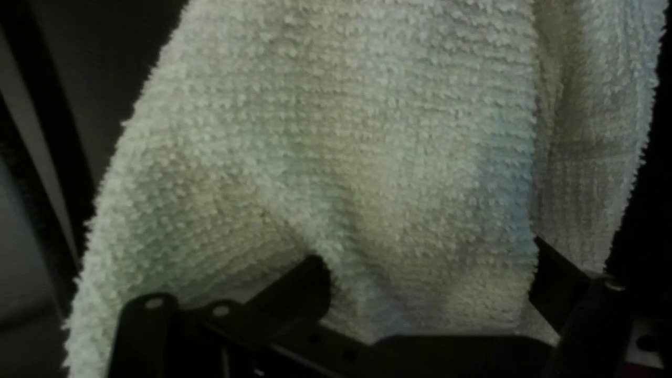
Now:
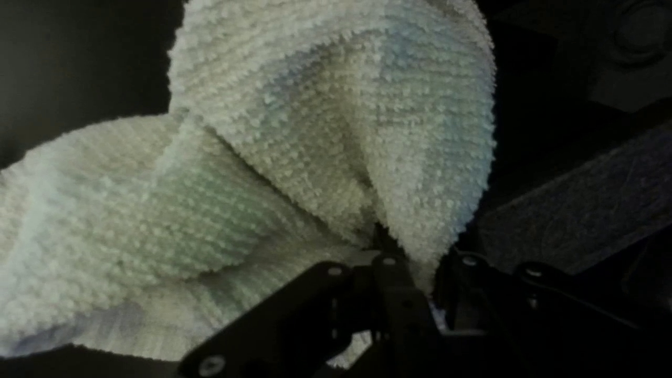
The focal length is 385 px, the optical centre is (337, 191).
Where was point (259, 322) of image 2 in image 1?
on the gripper
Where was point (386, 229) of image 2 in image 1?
moved
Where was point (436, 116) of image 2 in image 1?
moved
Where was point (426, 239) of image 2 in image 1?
moved
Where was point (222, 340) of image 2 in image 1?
on the gripper
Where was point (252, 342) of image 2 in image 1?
on the gripper
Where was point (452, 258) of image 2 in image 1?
on the gripper
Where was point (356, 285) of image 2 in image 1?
on the gripper
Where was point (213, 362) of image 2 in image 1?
on the gripper
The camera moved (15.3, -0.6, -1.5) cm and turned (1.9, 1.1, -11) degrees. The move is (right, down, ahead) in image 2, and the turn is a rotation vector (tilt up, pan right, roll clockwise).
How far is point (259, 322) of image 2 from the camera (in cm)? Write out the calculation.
In image 1: it moves with the camera, so can't triangulate
Depth by eye: about 9.6 cm
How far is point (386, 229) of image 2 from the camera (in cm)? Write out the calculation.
In image 1: it moved, so can't triangulate
Depth by eye: about 15.1 cm
